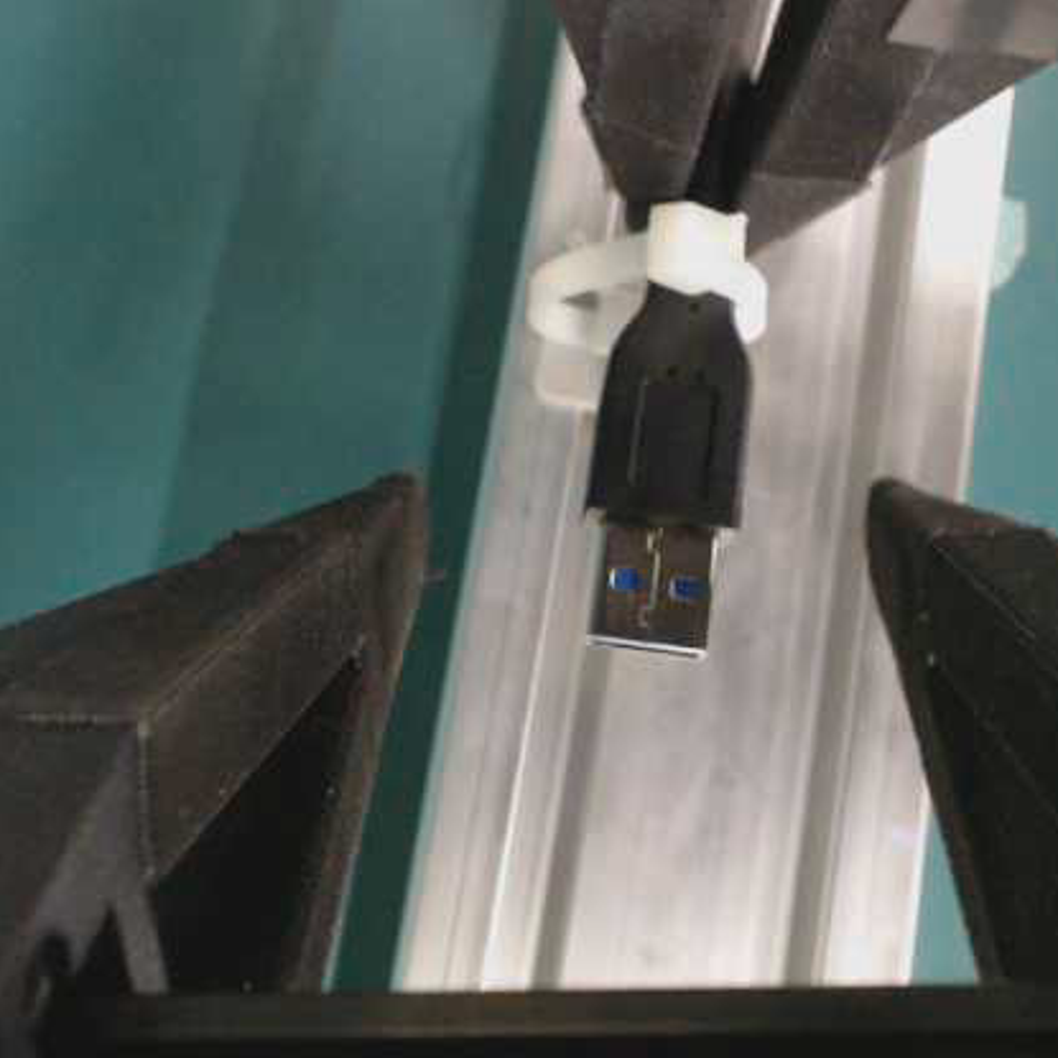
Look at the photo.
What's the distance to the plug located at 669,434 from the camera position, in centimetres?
It's roughly 15.6 centimetres from the lens.
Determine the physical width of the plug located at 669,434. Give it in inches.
Around 0.6 inches, I'd say.
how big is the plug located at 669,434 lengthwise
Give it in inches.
Maybe 1.4 inches.
